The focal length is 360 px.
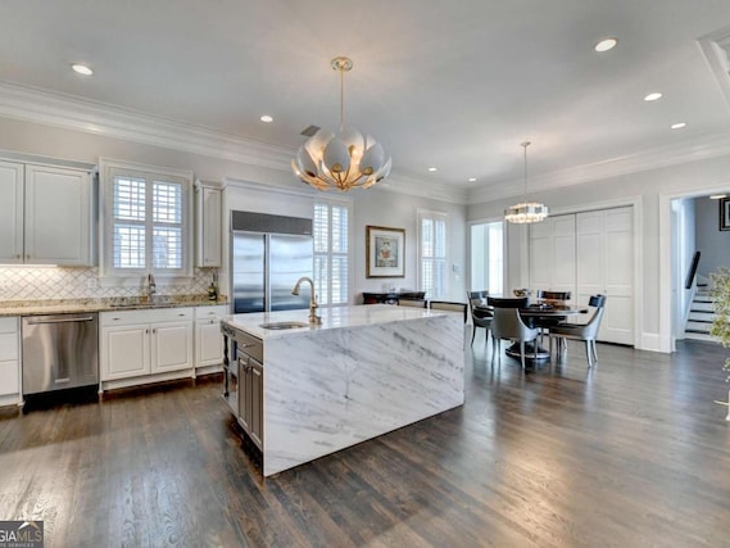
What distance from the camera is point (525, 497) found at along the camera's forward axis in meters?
2.06

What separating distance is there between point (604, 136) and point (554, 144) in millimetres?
625

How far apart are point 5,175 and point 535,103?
18.2 feet

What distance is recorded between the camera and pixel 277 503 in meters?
2.04

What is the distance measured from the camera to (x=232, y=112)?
4.35 metres

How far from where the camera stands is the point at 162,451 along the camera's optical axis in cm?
266

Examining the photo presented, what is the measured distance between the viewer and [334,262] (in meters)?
6.33

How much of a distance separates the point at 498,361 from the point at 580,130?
3.32 m

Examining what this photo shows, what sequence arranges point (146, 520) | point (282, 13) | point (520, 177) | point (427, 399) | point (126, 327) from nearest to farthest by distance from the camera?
1. point (146, 520)
2. point (282, 13)
3. point (427, 399)
4. point (126, 327)
5. point (520, 177)

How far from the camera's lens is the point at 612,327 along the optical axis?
6235mm

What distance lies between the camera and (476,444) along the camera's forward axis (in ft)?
8.87

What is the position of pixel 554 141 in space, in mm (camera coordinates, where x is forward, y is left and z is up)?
(5223, -2758, 1918)

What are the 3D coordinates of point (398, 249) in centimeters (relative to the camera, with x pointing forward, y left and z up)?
(725, -67, 49)

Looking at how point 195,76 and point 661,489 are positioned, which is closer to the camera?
point 661,489

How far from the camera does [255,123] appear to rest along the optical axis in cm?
467

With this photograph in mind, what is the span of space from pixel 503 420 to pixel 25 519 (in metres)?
3.21

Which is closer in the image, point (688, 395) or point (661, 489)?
point (661, 489)

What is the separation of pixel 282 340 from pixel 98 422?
2132mm

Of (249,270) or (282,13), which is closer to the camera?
(282,13)

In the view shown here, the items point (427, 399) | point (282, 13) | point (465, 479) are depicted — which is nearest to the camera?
point (465, 479)

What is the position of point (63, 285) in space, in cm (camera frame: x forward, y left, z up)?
(415, 338, -13)

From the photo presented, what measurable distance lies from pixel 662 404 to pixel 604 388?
0.55 meters

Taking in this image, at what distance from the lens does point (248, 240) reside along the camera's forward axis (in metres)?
4.70
